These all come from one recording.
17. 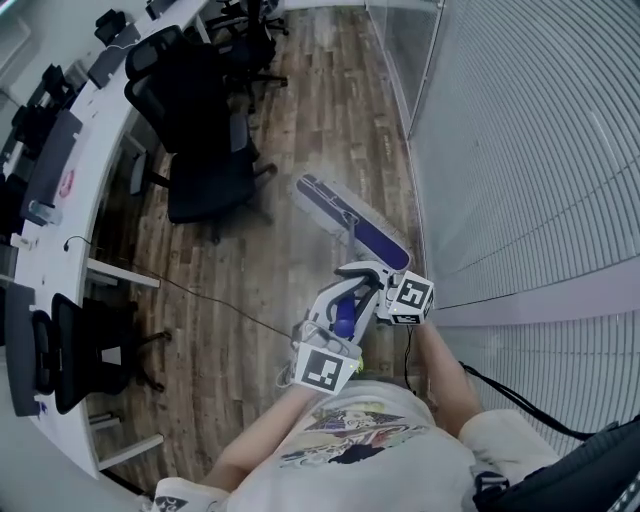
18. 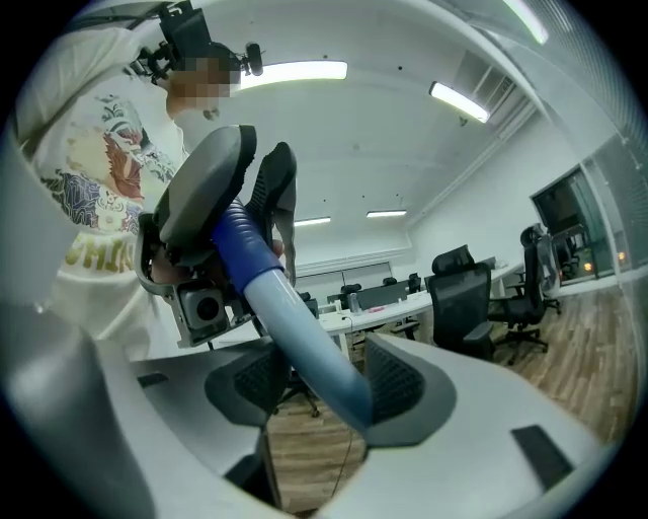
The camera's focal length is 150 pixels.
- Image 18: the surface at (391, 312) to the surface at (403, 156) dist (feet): 11.1
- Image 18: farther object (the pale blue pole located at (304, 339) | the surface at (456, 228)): surface at (456, 228)
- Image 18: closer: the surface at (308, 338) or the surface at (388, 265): surface at (308, 338)
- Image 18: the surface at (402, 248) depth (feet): 17.2
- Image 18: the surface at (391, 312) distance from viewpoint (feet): 4.9
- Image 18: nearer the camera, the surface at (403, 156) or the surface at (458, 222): surface at (403, 156)
